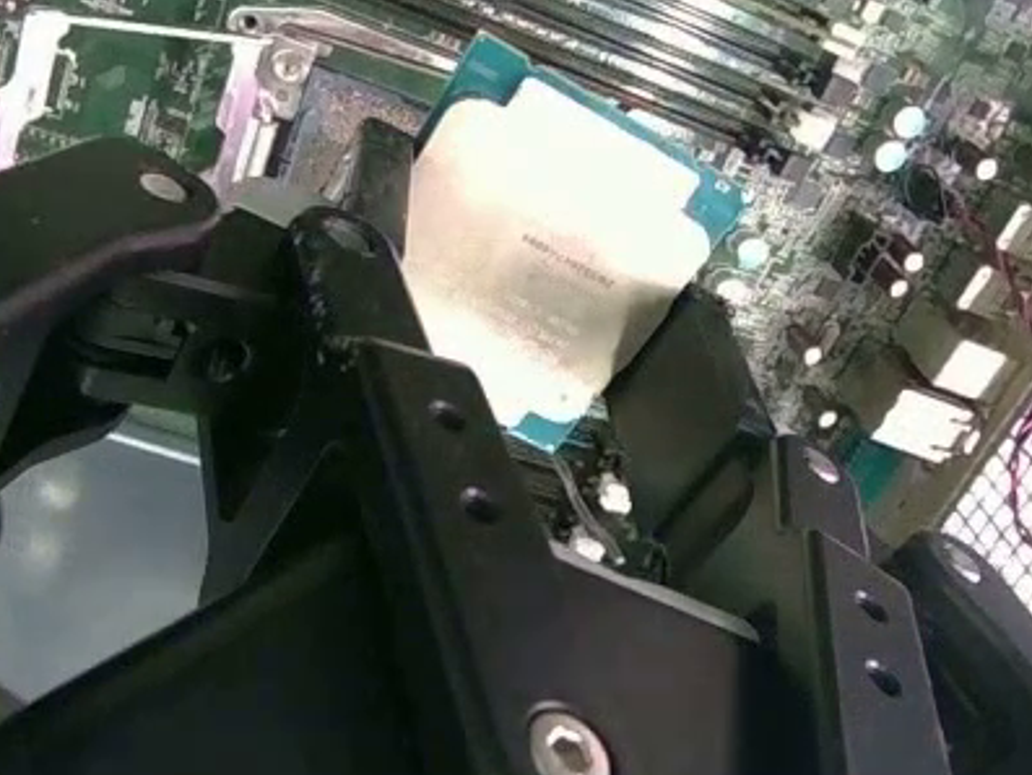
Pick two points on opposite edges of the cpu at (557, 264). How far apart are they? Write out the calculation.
Real size ≈ 4.2 cm
Endpoints: (413, 166), (652, 329)
Size in the image = √((652 - 413)² + (329 - 166)²) = 289 px
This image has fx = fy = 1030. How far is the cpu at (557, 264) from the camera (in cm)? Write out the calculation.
Distance from the camera = focal length × real size / size in the image = 1030 × 4.2 / 289 = 15.0 cm
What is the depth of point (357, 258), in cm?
10.8
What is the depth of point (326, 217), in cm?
11.5
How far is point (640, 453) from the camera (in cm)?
14.3
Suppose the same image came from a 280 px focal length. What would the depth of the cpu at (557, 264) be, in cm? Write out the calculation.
Distance from the camera = focal length × real size / size in the image = 280 × 4.2 / 289 = 4.1 cm
